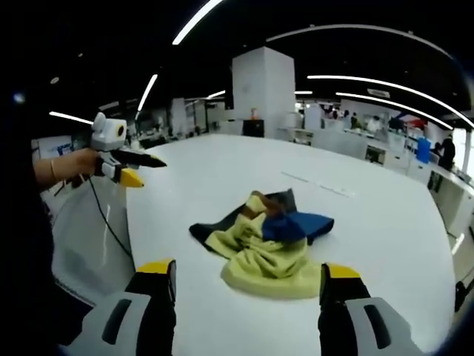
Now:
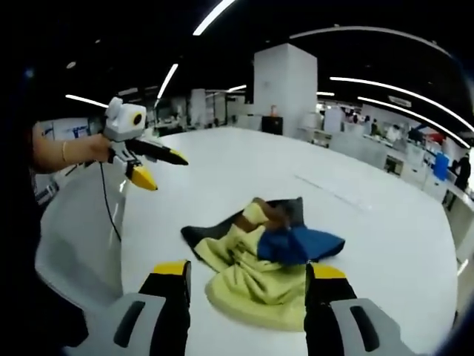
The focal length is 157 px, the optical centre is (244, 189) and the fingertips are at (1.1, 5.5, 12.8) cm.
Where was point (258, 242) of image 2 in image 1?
[262, 226]
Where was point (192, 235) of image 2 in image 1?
[201, 231]
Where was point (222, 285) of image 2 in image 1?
[237, 266]
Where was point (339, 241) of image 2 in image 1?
[329, 220]
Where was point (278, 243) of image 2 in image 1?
[278, 225]
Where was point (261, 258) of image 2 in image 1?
[266, 239]
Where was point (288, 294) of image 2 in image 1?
[294, 266]
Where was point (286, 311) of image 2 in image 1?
[296, 280]
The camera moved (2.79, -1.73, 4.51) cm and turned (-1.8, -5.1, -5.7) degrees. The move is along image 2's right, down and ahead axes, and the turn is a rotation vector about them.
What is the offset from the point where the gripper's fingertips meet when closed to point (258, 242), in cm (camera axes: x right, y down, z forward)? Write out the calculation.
In image 1: (262, 226)
Lens distortion: too large to triangulate
Depth ~ 22.1 cm
Right of the camera ~ 2.1 cm
Down from the camera ~ 7.8 cm
Offset = (right, down, depth) - fingertips = (2.1, 7.8, 22.1) - (1.1, 5.5, 12.8) = (1.0, 2.3, 9.3) cm
Is that point where the fingertips would close? no
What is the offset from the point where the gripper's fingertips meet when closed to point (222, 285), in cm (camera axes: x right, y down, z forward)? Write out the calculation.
In image 1: (237, 266)
Lens distortion: too large to triangulate
Depth ~ 18.8 cm
Right of the camera ~ -3.0 cm
Down from the camera ~ 13.2 cm
Offset = (right, down, depth) - fingertips = (-3.0, 13.2, 18.8) - (1.1, 5.5, 12.8) = (-4.1, 7.7, 6.0) cm
Is that point where the fingertips would close? no
